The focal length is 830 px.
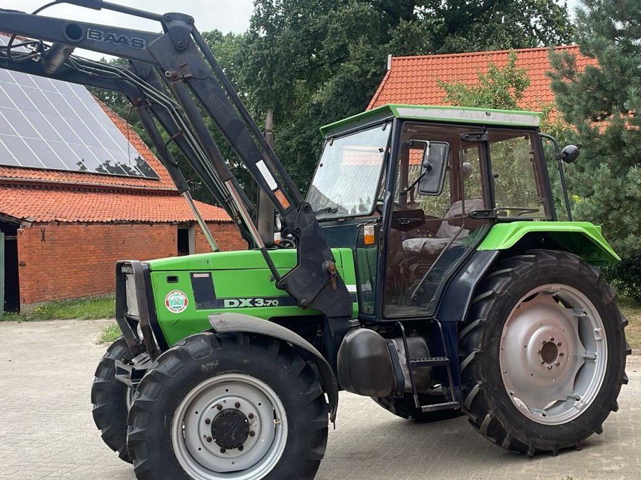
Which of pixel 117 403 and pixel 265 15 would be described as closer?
pixel 117 403

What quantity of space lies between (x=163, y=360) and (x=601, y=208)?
9596 mm

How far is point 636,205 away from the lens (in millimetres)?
12456

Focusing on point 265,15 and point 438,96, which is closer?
point 438,96

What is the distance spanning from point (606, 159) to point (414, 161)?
804 centimetres

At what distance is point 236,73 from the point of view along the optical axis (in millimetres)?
36238

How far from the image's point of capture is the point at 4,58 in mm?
4909

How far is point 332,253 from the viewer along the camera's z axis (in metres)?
5.53

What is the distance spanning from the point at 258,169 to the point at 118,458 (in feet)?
8.63

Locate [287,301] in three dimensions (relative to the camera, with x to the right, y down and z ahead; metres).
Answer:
(-0.22, 0.41, 5.49)

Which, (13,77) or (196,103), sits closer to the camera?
(196,103)

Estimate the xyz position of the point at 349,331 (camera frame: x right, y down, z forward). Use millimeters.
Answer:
(193, 606, 5463)

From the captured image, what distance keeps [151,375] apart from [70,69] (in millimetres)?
1934

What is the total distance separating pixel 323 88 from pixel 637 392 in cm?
2418

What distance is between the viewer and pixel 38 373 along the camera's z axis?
11.3m

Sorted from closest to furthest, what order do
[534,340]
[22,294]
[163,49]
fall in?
[163,49], [534,340], [22,294]

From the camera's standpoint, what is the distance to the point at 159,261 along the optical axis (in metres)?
5.31

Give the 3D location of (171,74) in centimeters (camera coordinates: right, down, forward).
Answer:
(-90, -100, 510)

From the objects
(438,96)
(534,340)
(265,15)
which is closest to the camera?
(534,340)

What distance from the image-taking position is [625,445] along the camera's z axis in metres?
6.01

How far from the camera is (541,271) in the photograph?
5.94 metres

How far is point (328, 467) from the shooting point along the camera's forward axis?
581 centimetres

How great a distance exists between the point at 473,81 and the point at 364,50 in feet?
25.7
